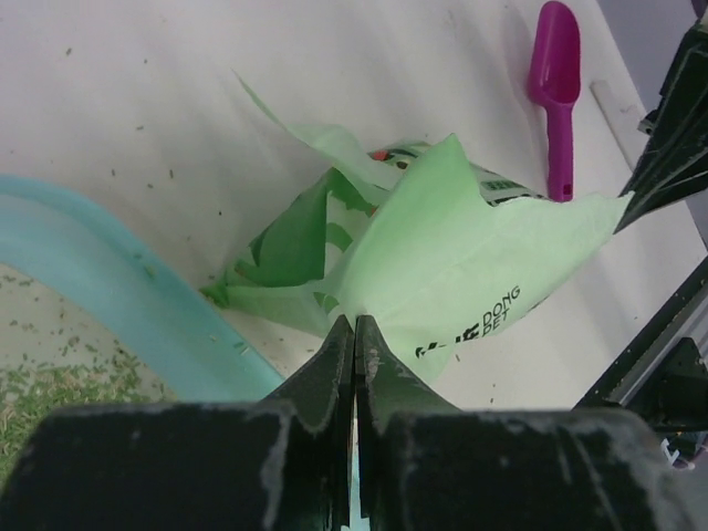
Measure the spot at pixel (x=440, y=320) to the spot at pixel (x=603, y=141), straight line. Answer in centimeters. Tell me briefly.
Roughly 53.8 centimetres.
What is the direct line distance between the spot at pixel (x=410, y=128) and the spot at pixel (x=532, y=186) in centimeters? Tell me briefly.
Roughly 17.5 centimetres in a straight line.
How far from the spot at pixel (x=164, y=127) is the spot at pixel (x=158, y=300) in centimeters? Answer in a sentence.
My estimate is 17.9 centimetres.
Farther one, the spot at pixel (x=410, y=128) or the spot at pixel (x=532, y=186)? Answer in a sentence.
The spot at pixel (x=532, y=186) is deeper.
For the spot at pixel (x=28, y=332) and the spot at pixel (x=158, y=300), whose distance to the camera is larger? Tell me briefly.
The spot at pixel (x=28, y=332), I'd say.
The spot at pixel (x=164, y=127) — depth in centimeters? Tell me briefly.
About 34.7 centimetres from the camera.
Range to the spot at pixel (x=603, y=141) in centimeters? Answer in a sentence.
That's 58.6 centimetres.
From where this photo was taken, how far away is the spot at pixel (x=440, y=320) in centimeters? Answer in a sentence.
The spot at pixel (x=440, y=320) sits about 18.2 centimetres away.
